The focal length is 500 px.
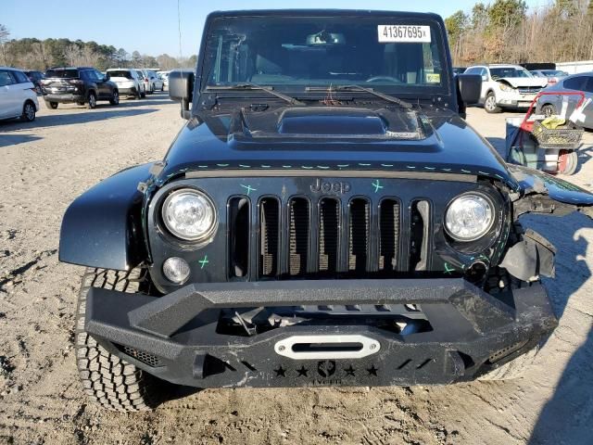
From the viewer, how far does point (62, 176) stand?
27.4 feet

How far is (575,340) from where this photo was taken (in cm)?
338

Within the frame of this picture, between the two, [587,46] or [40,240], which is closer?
[40,240]

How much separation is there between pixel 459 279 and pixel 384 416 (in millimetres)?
1143

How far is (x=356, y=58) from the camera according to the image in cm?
350

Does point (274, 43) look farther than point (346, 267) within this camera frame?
Yes

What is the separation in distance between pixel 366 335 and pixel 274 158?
824 mm

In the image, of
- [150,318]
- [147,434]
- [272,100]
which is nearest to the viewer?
[150,318]

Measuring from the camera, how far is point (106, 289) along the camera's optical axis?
7.02 feet

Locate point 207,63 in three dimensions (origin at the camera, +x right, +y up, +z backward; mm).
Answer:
(-622, 1105, -3480)

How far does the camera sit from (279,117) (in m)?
2.82

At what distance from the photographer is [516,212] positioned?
2240mm

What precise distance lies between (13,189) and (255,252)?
671cm

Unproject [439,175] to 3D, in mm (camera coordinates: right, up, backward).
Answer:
(608, 199, -2127)

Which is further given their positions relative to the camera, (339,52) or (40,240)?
(40,240)

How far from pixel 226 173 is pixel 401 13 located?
2.25 m

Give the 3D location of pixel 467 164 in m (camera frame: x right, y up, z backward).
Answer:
(0.73, 0.25, -2.14)

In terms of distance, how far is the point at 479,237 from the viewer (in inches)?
86.9

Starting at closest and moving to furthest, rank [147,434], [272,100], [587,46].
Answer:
[147,434], [272,100], [587,46]

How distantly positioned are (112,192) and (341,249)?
117cm

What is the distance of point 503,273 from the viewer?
7.68ft

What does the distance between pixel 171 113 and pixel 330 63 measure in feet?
59.1

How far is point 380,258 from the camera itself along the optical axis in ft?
7.13
